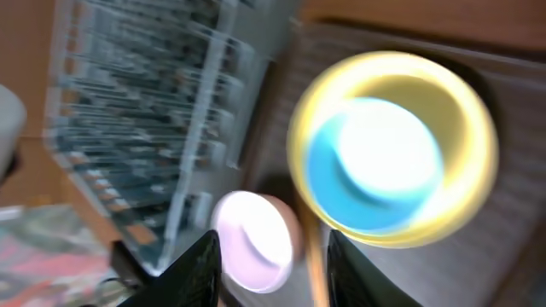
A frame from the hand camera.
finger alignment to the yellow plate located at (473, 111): right by 171 millimeters and up by 6 millimeters
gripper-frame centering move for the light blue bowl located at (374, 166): right by 107 millimeters and down by 62 millimeters
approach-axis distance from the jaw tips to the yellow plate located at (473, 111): 155 millimeters
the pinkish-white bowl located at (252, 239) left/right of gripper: left
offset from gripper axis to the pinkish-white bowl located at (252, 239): left by 28 millimeters and down by 203 millimeters
